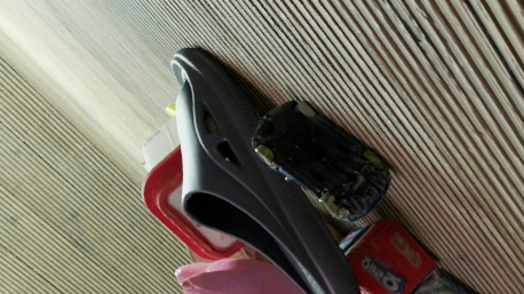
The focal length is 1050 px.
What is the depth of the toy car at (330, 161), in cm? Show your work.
Edge pixels: (263, 115), (380, 202)
Actual size ≈ 9.7 cm
Size in pixels = sqrt((380 - 263)^2 + (202 - 115)^2) = 146 px
Distance = focal length * actual size / size in pixels = 1050 * 9.7 / 146 = 69.8 cm
